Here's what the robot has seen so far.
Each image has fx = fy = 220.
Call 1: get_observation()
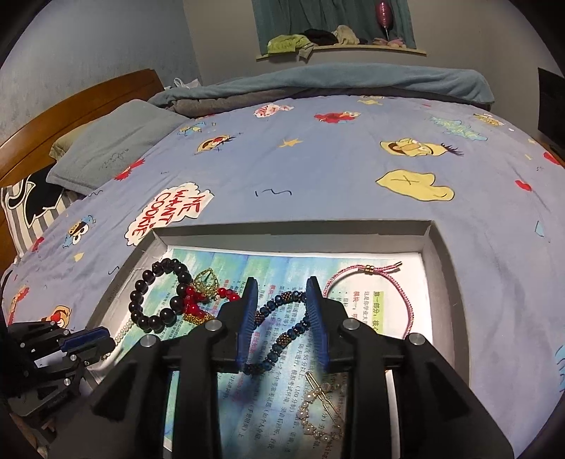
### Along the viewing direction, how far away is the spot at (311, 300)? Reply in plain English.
Roughly 10.0 cm from the viewpoint.

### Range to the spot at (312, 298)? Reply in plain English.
The depth is 10.1 cm.

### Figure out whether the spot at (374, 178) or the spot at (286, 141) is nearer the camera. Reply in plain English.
The spot at (374, 178), it seems.

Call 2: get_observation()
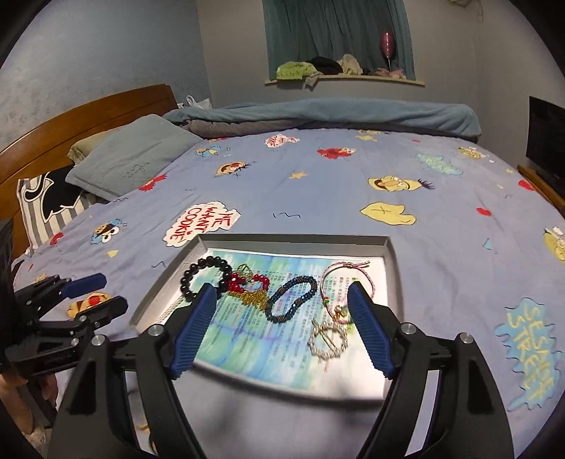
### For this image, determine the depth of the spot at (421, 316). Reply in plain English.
Around 18.6 cm.

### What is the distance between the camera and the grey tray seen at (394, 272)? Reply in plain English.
Somewhere near 21.7 cm.

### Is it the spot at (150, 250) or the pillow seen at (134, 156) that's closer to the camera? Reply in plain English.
That would be the spot at (150, 250).

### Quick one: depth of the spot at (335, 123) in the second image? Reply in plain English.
Looks like 95.8 cm.

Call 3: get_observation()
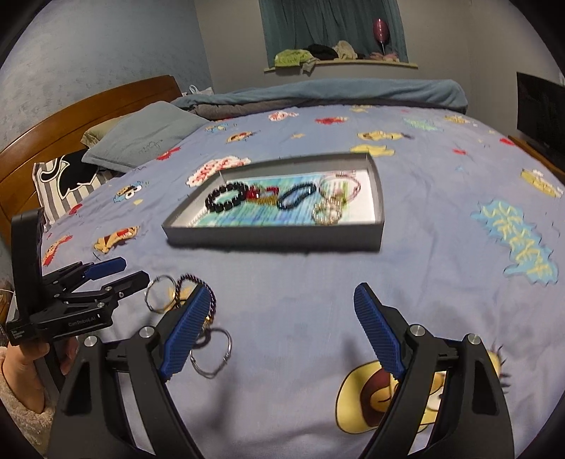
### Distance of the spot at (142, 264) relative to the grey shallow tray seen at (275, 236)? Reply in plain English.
I get 20.0 cm.

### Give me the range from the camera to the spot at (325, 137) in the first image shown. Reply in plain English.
I'd estimate 40.6 cm.

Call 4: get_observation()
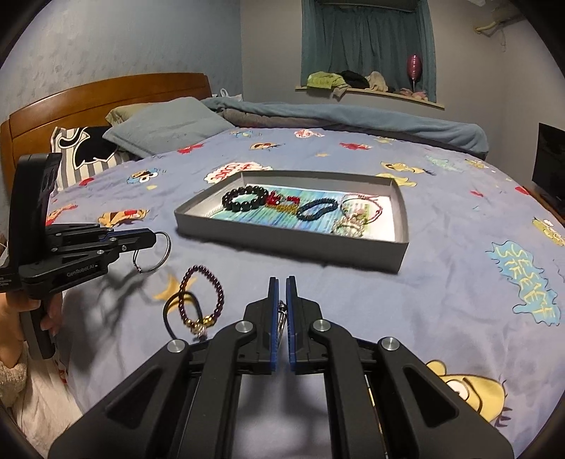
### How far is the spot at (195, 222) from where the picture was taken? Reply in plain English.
Looks like 26.7 cm.

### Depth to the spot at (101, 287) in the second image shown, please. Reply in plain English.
Roughly 17.8 cm.

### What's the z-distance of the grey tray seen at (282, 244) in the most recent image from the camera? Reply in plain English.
I'd say 22.5 cm.

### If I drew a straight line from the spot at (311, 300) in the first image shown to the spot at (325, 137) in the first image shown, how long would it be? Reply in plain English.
Straight line: 38.6 cm.

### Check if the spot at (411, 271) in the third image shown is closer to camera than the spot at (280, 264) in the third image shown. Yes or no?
yes

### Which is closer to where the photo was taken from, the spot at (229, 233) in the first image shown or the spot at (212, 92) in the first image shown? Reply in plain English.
I'd say the spot at (229, 233) in the first image shown.

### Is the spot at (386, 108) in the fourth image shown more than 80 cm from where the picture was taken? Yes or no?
yes

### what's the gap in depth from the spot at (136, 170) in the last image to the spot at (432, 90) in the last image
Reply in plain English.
Just about 86.6 cm.

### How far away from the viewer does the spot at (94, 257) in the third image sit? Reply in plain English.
Roughly 29.8 cm from the viewpoint.

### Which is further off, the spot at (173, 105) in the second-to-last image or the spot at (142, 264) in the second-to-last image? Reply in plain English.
Looks like the spot at (173, 105) in the second-to-last image.

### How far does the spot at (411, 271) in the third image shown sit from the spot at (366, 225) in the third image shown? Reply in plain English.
Approximately 6.2 cm.

